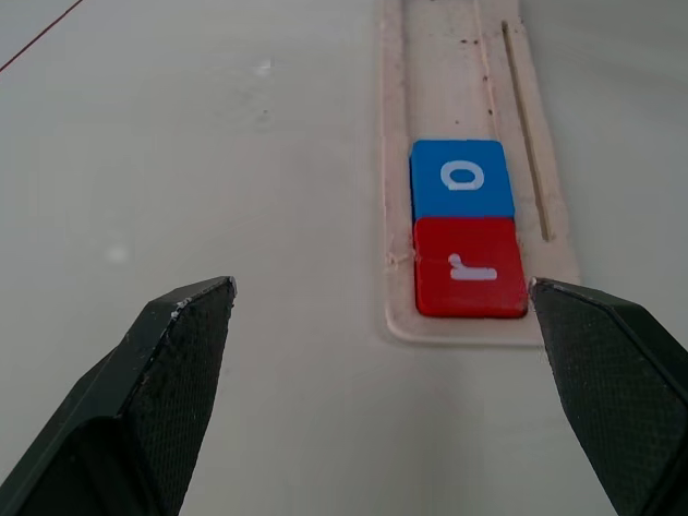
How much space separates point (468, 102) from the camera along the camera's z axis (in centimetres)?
16.2

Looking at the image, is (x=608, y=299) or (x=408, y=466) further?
(x=408, y=466)

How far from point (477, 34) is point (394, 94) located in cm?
5.0

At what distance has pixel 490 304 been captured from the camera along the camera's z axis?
0.399 feet

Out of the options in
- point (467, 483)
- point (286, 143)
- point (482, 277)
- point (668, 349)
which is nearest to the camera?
point (668, 349)

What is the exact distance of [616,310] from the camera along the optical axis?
0.240 feet

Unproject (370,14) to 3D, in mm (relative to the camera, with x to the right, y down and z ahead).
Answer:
(11, -104, 182)

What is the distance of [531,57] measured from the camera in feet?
0.568

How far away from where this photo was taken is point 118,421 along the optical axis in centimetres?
5.5

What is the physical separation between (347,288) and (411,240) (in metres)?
0.026

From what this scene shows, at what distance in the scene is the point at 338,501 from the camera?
99 millimetres

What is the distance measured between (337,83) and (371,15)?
0.041 m

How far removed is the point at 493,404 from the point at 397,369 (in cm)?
2.7

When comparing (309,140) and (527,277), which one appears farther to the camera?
(309,140)

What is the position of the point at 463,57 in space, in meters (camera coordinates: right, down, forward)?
(0.048, -0.081, 0.173)

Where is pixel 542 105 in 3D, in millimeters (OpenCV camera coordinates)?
(75, -58, 161)

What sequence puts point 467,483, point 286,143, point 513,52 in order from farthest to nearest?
point 513,52, point 286,143, point 467,483

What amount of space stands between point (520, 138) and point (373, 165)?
0.179 ft

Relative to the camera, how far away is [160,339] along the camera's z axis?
6.6 cm

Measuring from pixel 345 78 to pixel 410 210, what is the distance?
64mm

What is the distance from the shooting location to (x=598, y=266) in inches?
5.19

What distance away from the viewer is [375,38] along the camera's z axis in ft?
0.578

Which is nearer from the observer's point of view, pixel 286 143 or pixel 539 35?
pixel 286 143
